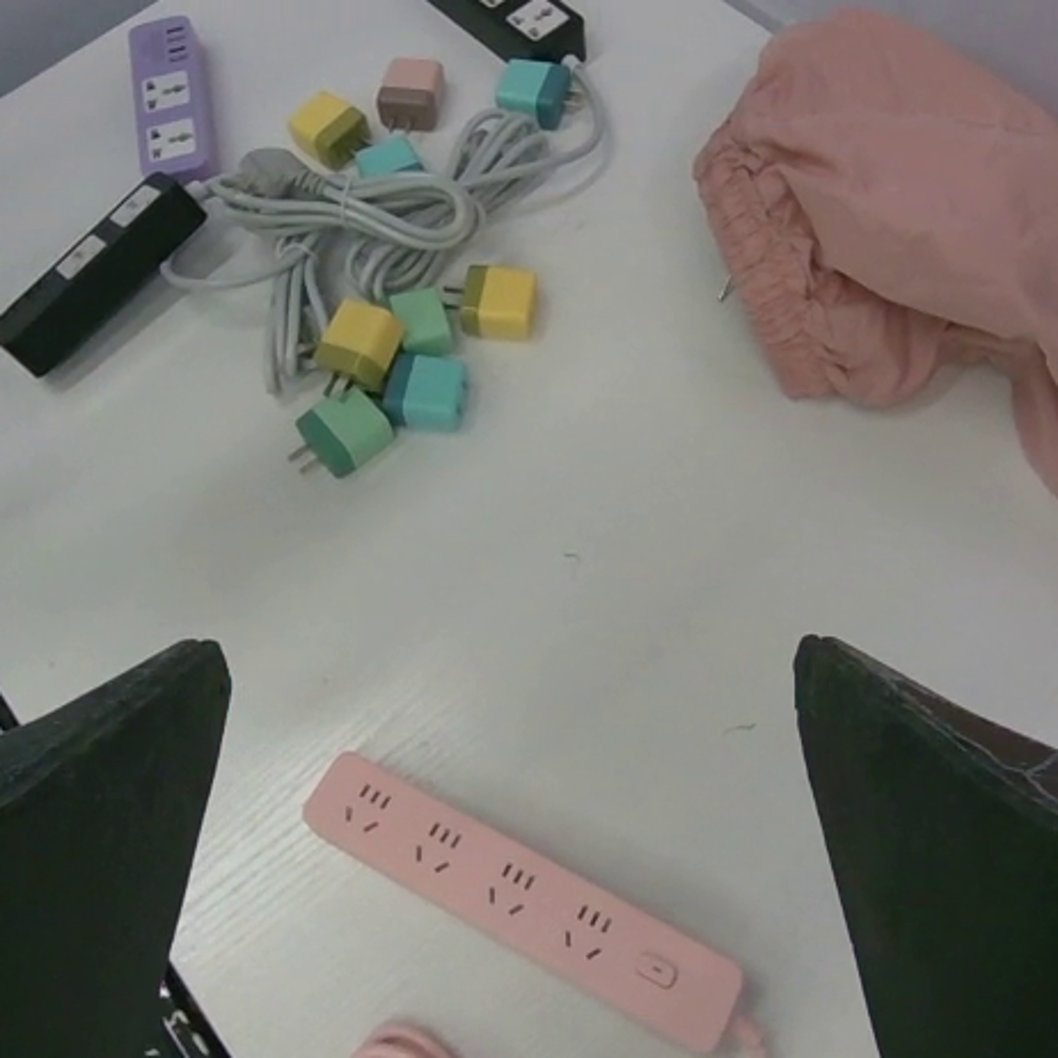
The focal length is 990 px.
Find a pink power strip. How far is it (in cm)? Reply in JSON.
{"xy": [589, 935], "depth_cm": 47.0}
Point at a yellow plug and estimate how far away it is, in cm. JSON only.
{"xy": [360, 340], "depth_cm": 59.4}
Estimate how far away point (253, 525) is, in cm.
60.7
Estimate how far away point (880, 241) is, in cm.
50.7
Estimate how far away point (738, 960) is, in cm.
48.8
